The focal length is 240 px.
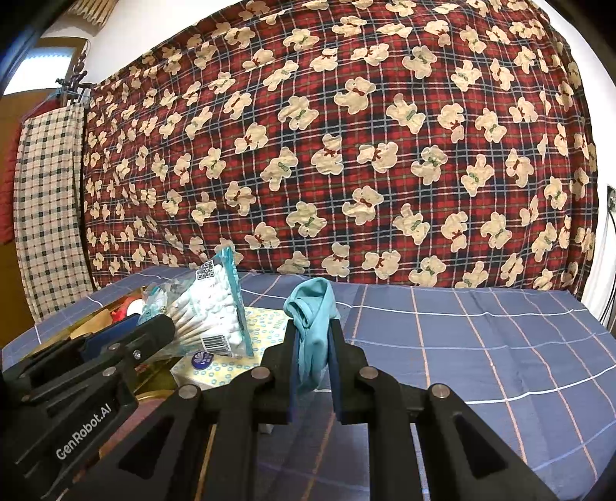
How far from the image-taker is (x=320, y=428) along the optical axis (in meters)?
0.163

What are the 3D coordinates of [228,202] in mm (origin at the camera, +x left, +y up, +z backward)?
(171, 132, -462)

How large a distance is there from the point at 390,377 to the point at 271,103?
464 millimetres

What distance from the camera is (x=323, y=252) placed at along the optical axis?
0.460 meters

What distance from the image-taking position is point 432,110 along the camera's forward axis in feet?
1.034

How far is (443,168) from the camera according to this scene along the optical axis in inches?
13.80

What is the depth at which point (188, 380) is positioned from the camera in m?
0.159

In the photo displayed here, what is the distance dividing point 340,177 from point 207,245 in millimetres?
338

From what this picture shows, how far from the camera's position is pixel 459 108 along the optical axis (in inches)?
11.68

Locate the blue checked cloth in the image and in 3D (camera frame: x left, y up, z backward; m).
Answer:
(481,347), at (-0.221, -0.106, -0.233)

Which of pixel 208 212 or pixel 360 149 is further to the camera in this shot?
pixel 208 212

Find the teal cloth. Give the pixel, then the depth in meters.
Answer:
[314, 324], 0.101 meters

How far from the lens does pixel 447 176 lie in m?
0.355

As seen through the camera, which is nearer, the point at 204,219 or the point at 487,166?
the point at 487,166

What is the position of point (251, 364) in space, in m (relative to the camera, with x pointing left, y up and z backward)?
(0.047, -0.078, -0.171)

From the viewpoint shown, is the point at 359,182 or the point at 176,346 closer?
the point at 176,346

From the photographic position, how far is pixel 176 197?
1.616 ft

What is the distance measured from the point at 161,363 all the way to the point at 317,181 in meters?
0.369

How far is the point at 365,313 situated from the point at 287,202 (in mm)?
246
